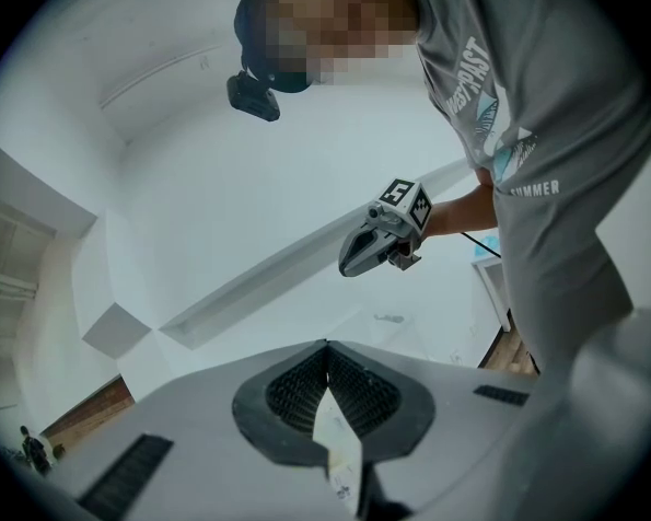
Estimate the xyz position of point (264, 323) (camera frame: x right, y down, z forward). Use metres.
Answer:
(-0.252, 0.260, 0.636)

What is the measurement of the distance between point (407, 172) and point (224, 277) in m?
0.90

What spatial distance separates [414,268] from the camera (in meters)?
0.76

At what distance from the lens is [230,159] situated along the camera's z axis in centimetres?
55.7

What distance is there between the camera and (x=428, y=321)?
753 millimetres

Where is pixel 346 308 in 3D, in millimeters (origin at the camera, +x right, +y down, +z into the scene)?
(89, 205, 690)

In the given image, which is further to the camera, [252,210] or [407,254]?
[252,210]

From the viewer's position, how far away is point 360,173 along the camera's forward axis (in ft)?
2.10

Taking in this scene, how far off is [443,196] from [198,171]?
1.29 meters

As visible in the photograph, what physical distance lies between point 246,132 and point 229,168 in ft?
0.63

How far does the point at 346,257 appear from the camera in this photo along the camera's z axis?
0.899 ft

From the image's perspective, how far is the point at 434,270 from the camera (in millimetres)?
789

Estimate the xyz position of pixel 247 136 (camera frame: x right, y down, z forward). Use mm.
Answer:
(-336, -534, 573)

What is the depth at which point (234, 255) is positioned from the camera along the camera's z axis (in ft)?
1.77

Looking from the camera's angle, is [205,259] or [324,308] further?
[324,308]

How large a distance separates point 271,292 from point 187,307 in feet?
1.10

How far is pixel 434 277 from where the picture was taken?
78.6 cm

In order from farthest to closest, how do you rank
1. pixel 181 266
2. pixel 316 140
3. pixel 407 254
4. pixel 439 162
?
pixel 439 162
pixel 316 140
pixel 181 266
pixel 407 254

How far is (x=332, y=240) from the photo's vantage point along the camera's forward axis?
0.70 metres

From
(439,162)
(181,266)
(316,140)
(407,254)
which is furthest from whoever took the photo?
(439,162)

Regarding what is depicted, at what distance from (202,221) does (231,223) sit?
0.12 metres

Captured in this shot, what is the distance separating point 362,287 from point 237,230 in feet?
1.81

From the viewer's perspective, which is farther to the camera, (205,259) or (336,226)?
(336,226)
